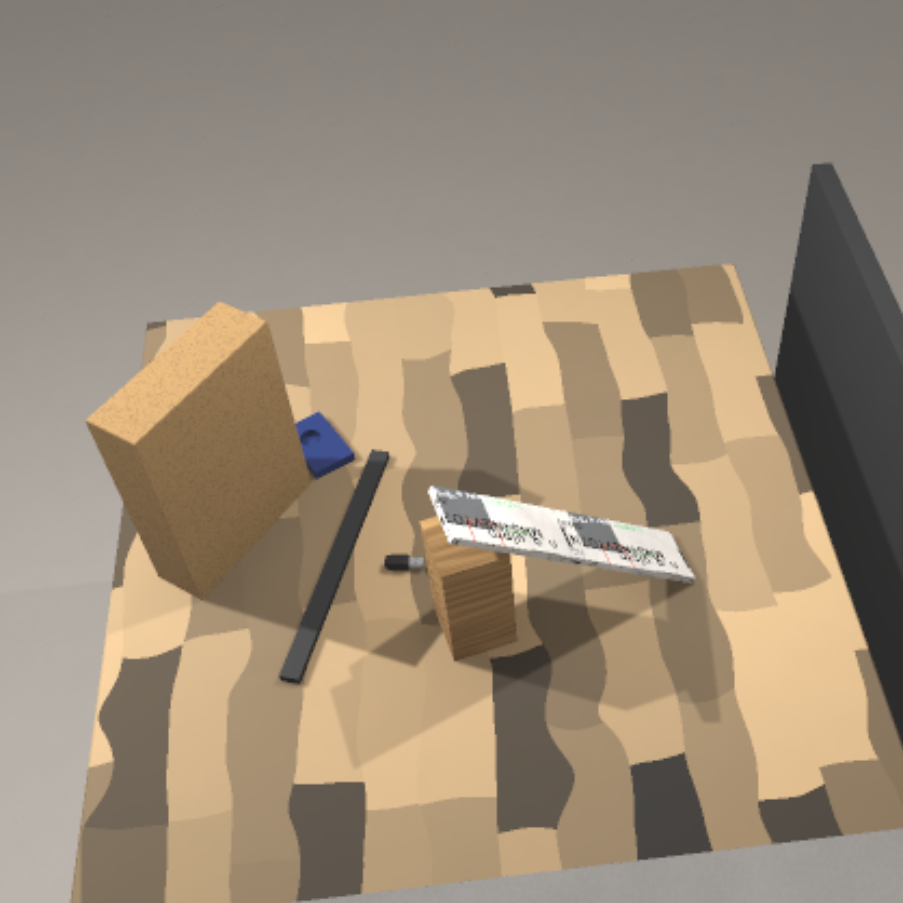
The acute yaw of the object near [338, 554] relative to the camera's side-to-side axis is 75°.
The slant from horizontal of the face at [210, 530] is 90°.
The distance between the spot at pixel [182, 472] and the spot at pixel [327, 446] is 0.205 meters.
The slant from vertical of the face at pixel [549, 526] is 53°.
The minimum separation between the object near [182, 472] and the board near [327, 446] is 0.006 meters.
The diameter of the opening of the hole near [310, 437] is 0.020 meters.
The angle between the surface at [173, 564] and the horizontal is 90°.
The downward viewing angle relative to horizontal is 48°.
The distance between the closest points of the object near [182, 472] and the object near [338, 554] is 0.045 meters.
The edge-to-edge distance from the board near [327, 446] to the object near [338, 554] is 0.014 meters.
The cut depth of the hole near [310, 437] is 0.008 meters.
